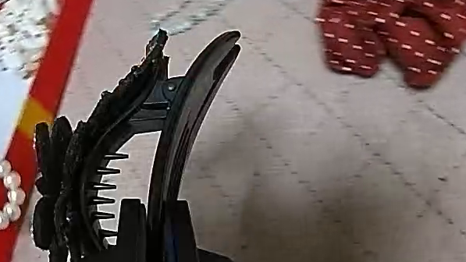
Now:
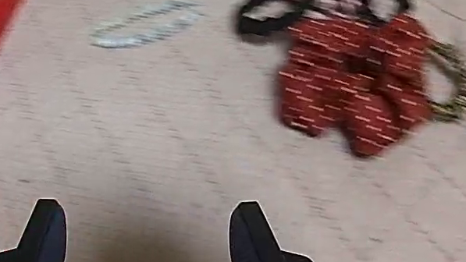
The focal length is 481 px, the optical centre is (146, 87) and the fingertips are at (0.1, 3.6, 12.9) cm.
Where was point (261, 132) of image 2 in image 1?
[312, 85]
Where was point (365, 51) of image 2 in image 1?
out of view
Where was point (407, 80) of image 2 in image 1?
out of view
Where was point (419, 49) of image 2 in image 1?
out of view
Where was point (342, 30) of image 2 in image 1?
out of view
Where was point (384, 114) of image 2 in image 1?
[428, 36]
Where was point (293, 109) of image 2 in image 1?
[337, 54]
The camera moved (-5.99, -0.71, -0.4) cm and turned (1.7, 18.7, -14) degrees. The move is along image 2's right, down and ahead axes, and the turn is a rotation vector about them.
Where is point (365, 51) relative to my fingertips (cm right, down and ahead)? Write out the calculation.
Match in image 1: out of view, so can't triangulate
Depth ≈ 24.5 cm
Right of the camera ≈ 12.1 cm
Down from the camera ≈ -2.0 cm
From the fingertips = (right, down, depth) - fingertips = (12.1, -2.0, 24.5) - (0.1, 3.6, 12.9) = (12.0, -5.6, 11.6) cm
Between the fingers? no
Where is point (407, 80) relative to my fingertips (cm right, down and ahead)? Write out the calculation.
Match in image 1: out of view, so can't triangulate
Depth ≈ 21.9 cm
Right of the camera ≈ 13.3 cm
Down from the camera ≈ -0.4 cm
From the fingertips = (right, down, depth) - fingertips = (13.3, -0.4, 21.9) - (0.1, 3.6, 12.9) = (13.2, -4.0, 9.0) cm
Between the fingers? no
